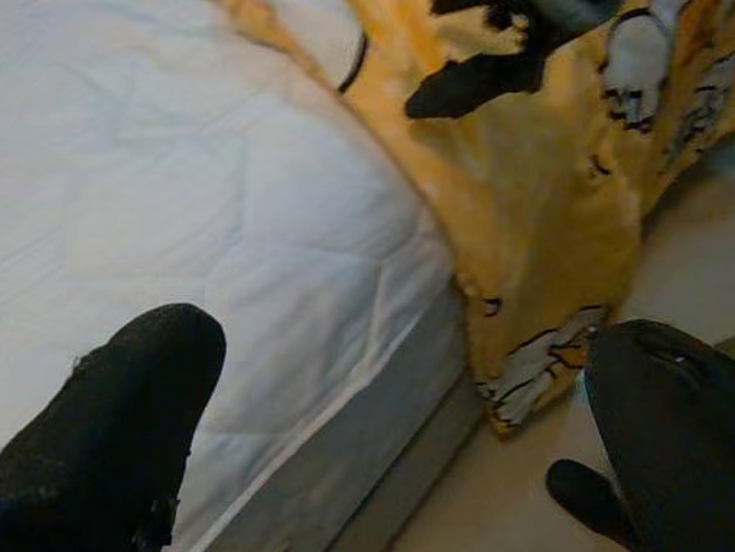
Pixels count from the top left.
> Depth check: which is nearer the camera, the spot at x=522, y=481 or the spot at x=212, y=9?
The spot at x=212, y=9
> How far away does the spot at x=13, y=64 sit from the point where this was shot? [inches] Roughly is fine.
18 inches
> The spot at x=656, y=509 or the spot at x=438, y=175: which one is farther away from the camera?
The spot at x=438, y=175
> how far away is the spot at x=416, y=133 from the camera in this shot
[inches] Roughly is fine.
15 inches
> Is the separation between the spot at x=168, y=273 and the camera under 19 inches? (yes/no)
Yes
